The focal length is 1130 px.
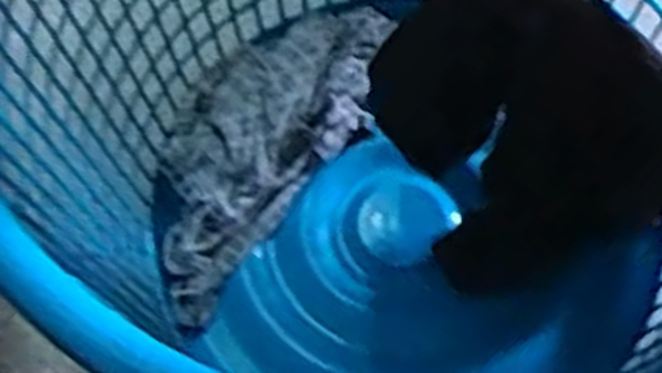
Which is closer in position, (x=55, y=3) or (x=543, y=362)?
(x=55, y=3)

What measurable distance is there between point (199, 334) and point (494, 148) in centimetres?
22.5

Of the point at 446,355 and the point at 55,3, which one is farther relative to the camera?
the point at 446,355

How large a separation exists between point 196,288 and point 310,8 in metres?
0.219

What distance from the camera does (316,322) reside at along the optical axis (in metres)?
0.729

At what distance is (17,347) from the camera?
70.5 centimetres

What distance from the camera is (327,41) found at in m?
0.746

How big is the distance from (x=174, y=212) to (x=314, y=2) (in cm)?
18.5

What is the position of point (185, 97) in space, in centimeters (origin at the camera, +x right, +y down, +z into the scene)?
(-9.7, -6.0, 75.1)

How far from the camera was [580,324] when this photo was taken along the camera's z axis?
711 millimetres

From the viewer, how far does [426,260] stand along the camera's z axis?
0.748 m

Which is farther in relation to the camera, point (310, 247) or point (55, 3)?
point (310, 247)

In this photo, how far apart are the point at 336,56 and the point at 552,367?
0.242 m

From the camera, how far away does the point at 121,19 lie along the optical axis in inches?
25.92

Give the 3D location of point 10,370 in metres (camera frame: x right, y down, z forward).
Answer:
(-0.200, 0.115, 0.700)

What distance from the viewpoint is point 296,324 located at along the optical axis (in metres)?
0.727

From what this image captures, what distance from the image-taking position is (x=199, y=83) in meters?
0.756

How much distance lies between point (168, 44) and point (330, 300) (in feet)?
0.642

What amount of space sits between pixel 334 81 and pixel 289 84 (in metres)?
0.030

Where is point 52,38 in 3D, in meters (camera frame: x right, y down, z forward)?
(-0.146, -0.078, 0.587)

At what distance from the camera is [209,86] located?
76.2 cm
